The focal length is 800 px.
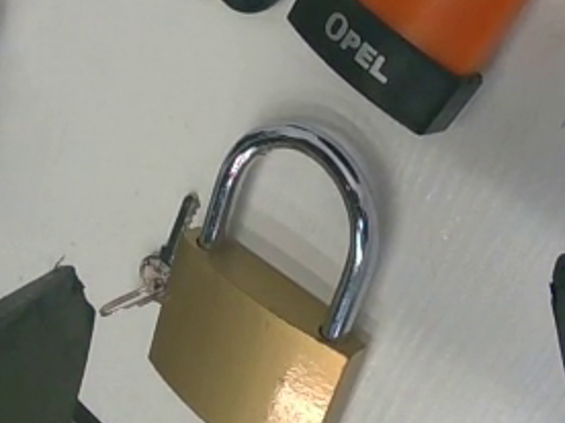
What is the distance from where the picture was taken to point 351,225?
0.207 metres

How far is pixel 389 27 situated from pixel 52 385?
99 millimetres

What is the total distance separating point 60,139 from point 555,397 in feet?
0.627

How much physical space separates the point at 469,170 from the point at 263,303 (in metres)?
0.071

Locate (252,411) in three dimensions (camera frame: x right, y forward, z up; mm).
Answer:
(-8, 237, -59)

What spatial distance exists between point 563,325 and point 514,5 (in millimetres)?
68

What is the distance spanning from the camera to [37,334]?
0.410ft

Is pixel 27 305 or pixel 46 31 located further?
pixel 46 31

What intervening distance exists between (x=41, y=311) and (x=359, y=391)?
0.410 ft

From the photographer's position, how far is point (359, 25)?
174 mm

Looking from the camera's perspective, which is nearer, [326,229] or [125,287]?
[326,229]

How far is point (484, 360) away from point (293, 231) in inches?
2.57

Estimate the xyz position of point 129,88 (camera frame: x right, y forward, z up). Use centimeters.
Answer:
(-4.9, 26.1, 4.0)

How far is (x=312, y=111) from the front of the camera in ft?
0.713

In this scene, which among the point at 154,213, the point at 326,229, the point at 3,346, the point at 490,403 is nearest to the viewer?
the point at 3,346

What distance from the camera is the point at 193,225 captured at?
25.8cm

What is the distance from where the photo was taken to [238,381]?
0.779 feet

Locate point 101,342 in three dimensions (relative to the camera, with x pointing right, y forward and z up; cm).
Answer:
(-6.7, 30.5, -4.9)

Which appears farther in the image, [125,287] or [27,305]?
[125,287]

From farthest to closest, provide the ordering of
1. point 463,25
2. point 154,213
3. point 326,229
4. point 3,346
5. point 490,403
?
point 154,213
point 326,229
point 490,403
point 463,25
point 3,346

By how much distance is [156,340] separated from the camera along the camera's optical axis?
26.0 cm

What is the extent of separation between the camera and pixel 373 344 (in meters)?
0.223

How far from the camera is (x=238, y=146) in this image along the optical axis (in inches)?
8.86
